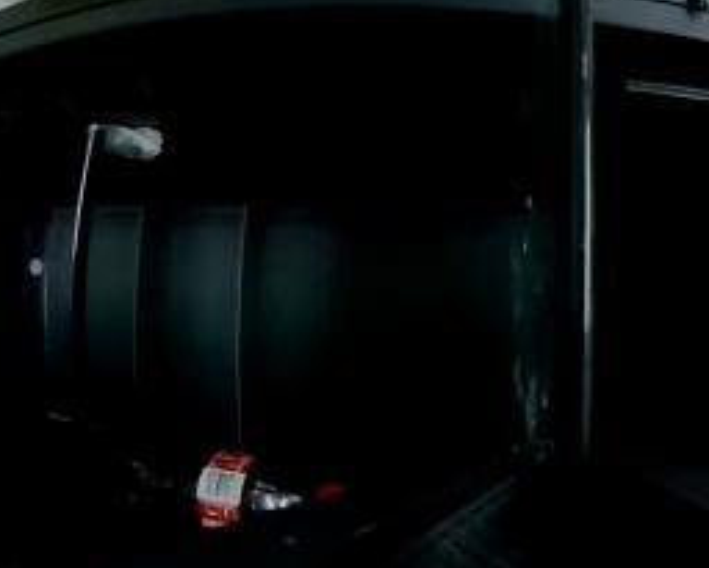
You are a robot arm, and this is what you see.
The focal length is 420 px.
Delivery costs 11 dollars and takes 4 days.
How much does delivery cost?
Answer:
Delivery costs 11 dollars.
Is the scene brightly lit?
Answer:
No, it's very dark.
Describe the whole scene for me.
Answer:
Most of the view is nearly black, with dim greenish panels divided by thin vertical lines towards the left and a pale upright bar on the right. Near the bottom there is a red and white item with dark stripes like a barcode, next to something shiny. A thin pale rod with a whitish, cloudy-looking shape beside its top stands at the upper left.
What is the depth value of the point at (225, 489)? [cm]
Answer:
Its depth is about 28.0 centimeters.
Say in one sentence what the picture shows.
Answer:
It shows a very dark space with faintly lit upright panels at the back and a red and white item with a barcode-like label near the bottom.
